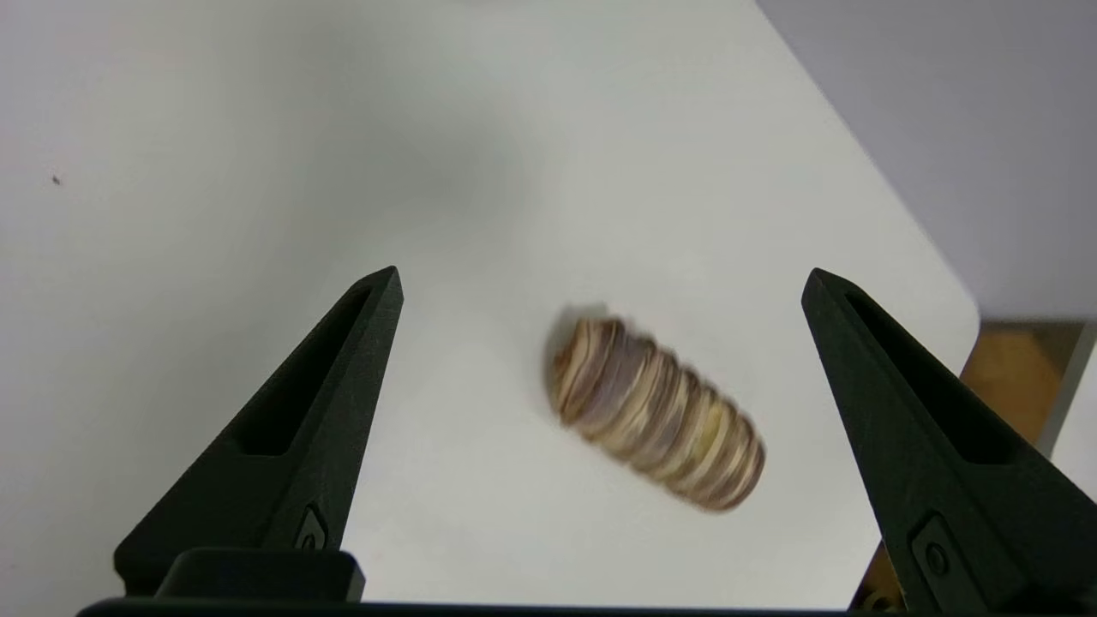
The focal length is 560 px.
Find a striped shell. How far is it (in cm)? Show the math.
Pixel: (656, 414)
Edges: (622, 462), (690, 366)
Apparent span = sqrt((690 - 622)^2 + (462 - 366)^2) = 118 px
Real span: about 6.9 cm
Depth = focal length * real span / apparent span = 560 * 6.9 / 118 = 32.7 cm
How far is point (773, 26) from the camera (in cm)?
41.3
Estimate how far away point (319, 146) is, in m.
0.28
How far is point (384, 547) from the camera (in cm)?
28.8
